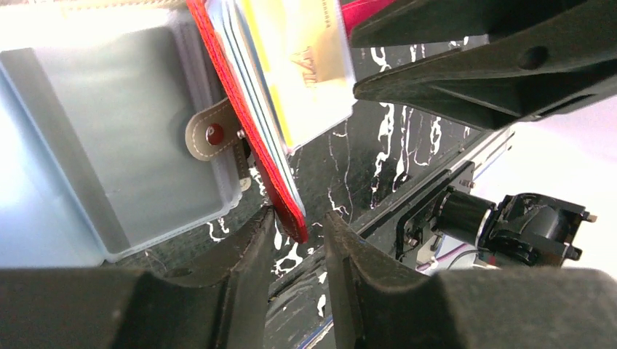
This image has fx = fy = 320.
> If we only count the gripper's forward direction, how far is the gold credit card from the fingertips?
82 mm
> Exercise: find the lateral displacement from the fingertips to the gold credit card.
left 1 mm
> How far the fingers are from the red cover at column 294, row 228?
15 mm
